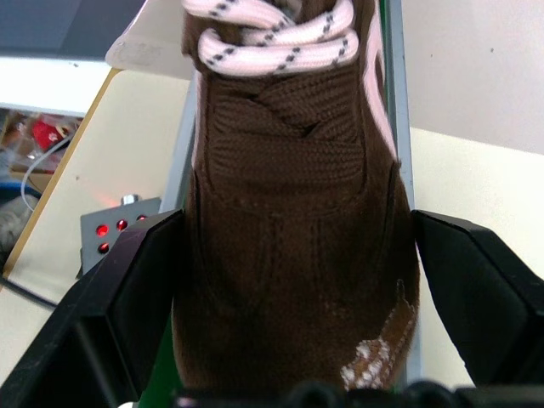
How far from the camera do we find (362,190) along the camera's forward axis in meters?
0.089

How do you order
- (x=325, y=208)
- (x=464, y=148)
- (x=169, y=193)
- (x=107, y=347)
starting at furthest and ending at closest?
1. (x=464, y=148)
2. (x=169, y=193)
3. (x=325, y=208)
4. (x=107, y=347)

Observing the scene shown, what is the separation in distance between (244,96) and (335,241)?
44 mm

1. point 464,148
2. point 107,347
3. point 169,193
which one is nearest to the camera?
point 107,347

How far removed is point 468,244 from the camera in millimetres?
76

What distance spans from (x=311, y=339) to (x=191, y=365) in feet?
0.105

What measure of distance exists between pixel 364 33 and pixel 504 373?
0.086 m

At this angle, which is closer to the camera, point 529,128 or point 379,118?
point 379,118

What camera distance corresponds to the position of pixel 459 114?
20.7 centimetres

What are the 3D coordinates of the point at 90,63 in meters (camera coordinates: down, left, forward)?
(-0.133, 0.170, 0.311)

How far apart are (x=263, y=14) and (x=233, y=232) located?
0.053 metres

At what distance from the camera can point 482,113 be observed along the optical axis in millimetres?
207

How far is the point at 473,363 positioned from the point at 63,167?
0.724 ft

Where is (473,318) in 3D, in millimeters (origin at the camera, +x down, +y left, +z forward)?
(25, -44, 74)

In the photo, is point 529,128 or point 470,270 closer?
point 470,270

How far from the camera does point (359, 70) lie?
0.090m

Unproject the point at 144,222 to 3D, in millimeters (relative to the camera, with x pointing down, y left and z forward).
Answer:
(5, 35, 91)

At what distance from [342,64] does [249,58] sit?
24 millimetres

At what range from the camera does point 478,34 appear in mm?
230

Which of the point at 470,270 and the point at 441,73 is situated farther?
the point at 441,73

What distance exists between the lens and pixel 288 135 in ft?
0.280

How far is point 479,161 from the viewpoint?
195 millimetres

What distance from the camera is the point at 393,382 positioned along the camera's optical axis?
0.273ft
